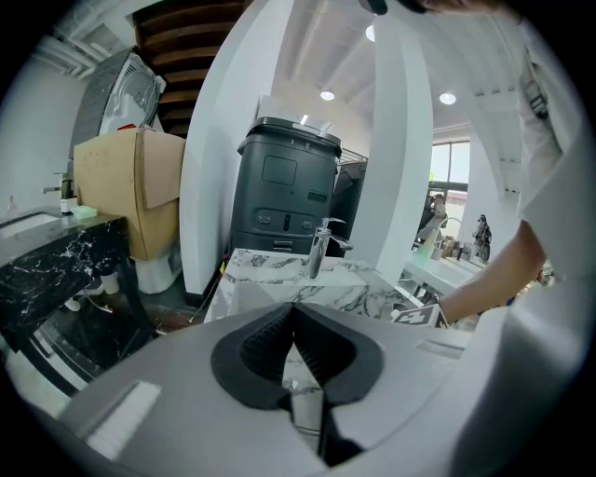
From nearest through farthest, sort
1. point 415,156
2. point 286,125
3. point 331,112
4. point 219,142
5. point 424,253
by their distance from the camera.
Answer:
point 415,156 < point 286,125 < point 219,142 < point 424,253 < point 331,112

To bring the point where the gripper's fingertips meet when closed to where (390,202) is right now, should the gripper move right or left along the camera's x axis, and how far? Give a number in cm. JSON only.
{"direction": "right", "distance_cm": 37.3}

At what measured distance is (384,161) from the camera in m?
0.523

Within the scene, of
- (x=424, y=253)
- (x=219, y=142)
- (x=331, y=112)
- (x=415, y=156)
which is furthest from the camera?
(x=331, y=112)

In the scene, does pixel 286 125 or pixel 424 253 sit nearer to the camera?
pixel 286 125

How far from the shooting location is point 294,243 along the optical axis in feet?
2.504

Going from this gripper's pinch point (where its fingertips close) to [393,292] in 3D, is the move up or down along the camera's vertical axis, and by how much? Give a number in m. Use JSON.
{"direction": "down", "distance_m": 0.102}

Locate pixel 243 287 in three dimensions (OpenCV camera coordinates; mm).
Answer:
(-126, 124, 318)

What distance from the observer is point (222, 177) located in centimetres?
78.3

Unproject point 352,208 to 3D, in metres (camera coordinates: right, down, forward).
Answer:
(0.420, -0.207, 0.979)

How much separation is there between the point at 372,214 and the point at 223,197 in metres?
0.926

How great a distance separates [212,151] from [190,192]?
0.235m

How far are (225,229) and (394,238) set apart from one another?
3.681ft

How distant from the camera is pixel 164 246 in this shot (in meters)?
0.484

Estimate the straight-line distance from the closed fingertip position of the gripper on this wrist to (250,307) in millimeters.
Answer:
297

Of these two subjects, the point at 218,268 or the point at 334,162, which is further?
the point at 218,268

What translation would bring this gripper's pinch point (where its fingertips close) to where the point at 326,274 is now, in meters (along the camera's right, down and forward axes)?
(0.090, 0.066, 0.316)

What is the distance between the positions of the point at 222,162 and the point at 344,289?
2.932 feet

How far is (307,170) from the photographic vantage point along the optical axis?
2.204 ft

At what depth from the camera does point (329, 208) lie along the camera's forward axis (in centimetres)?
78.3

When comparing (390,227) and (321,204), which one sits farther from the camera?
(321,204)

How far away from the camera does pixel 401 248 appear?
0.536 meters

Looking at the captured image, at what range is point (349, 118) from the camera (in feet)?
11.910

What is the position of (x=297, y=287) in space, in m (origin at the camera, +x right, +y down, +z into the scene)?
(0.006, 0.132, 0.350)

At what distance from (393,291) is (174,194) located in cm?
85.6

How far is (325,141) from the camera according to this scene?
622mm

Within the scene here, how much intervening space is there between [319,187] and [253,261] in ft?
1.738
